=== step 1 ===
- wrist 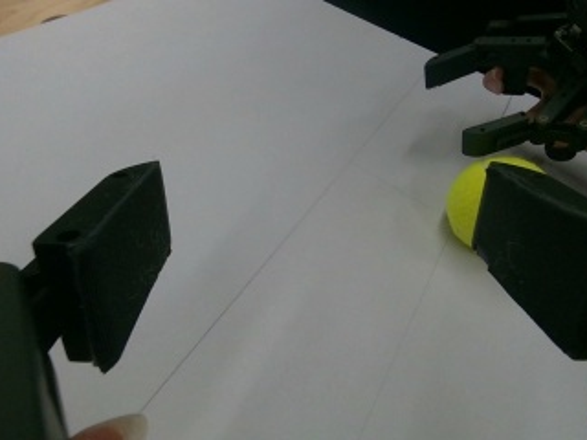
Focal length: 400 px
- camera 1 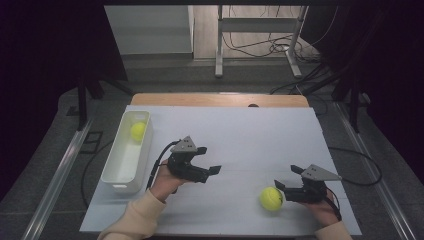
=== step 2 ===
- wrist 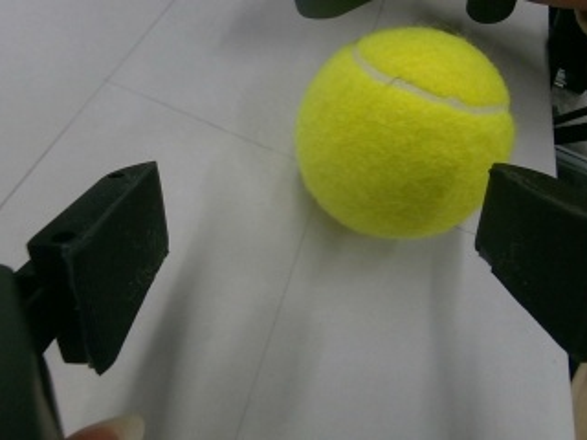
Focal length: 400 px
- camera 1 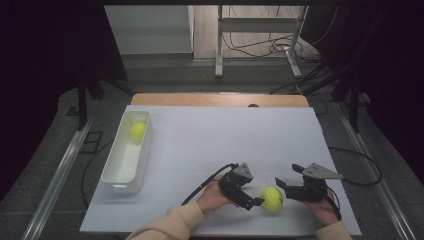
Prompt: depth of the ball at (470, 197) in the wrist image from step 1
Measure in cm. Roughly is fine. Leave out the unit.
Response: 25

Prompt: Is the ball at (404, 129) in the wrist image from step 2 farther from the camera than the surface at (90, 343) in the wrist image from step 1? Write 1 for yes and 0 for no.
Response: 1

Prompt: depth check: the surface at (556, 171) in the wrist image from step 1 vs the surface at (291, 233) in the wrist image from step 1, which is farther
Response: surface at (556, 171) in the wrist image from step 1

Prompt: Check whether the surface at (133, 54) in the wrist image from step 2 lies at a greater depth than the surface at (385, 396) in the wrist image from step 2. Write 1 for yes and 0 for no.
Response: 1

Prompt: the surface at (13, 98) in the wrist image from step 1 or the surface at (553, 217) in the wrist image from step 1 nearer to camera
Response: surface at (553, 217) in the wrist image from step 1

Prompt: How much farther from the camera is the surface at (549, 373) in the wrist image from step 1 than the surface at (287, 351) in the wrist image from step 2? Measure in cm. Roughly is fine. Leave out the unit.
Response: 11

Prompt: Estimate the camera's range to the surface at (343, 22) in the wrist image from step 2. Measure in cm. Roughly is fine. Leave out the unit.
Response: 21

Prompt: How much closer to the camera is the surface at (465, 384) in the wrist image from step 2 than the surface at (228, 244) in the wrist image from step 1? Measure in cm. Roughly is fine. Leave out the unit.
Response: 12

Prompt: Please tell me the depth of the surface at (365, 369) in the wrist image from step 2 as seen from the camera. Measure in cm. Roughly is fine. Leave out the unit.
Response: 13

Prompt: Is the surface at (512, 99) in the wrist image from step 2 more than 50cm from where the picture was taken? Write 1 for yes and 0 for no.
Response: 0

